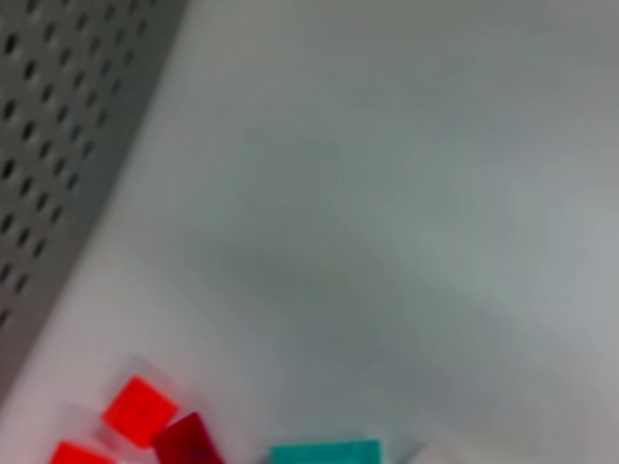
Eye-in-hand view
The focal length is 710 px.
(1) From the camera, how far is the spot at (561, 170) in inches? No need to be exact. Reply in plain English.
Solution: The camera is 9 inches from the spot at (561, 170).
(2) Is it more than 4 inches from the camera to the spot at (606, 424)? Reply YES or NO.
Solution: YES
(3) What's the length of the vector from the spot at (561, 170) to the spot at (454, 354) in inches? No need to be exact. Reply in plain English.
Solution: roughly 3 inches
